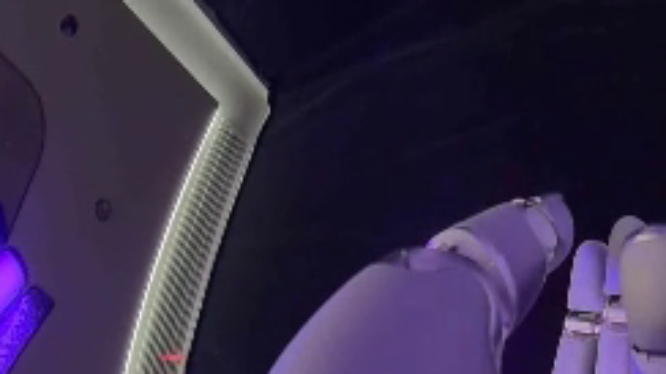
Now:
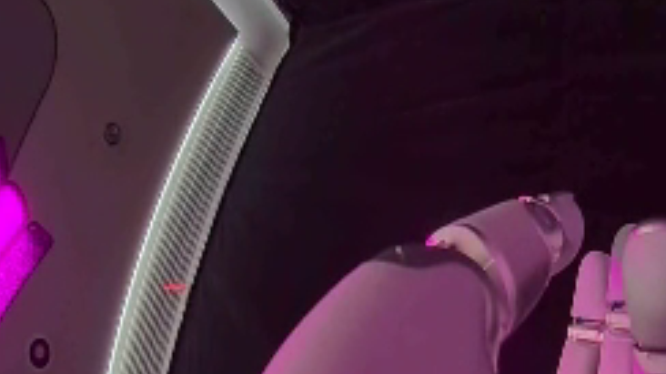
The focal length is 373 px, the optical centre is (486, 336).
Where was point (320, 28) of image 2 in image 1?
[298, 92]
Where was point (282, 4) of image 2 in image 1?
[260, 72]
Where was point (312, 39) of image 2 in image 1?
[291, 103]
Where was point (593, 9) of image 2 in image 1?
[556, 36]
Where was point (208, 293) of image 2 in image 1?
[206, 359]
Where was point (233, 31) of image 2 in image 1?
[214, 103]
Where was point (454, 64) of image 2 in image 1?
[428, 108]
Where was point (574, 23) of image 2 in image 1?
[539, 52]
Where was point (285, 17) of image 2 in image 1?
[263, 85]
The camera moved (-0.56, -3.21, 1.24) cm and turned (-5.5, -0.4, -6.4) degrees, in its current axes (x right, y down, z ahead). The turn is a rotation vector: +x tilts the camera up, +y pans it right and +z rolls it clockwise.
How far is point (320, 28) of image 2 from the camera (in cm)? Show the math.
In image 1: (298, 92)
Lens distortion: too large to triangulate
Estimated depth ≈ 127.7 cm
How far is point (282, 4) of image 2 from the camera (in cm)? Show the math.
In image 1: (260, 72)
Lens distortion: too large to triangulate
Estimated depth ≈ 131.2 cm
